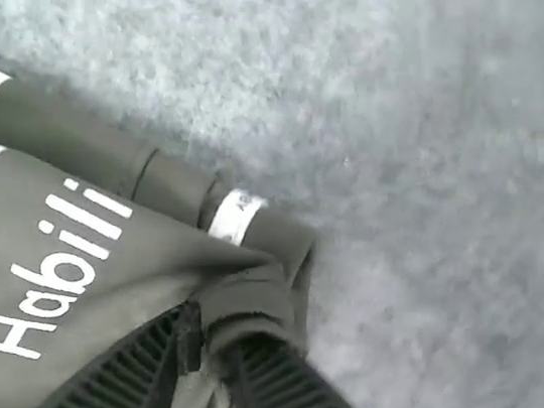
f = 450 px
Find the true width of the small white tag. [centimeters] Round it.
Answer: 1cm
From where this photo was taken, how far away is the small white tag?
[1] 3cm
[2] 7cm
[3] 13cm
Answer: 3
